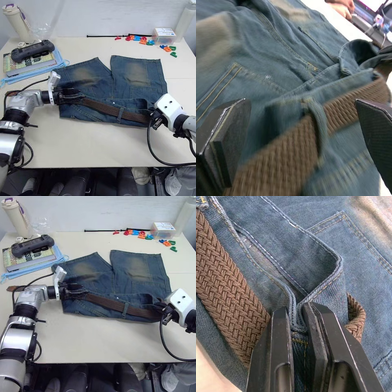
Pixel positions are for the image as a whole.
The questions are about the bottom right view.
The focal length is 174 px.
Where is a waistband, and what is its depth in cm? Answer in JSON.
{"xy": [322, 284], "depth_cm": 10.0}
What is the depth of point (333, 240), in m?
0.140
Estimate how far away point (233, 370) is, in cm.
9.3
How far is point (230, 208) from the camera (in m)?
0.117
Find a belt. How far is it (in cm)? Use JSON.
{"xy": [211, 280], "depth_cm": 9.5}
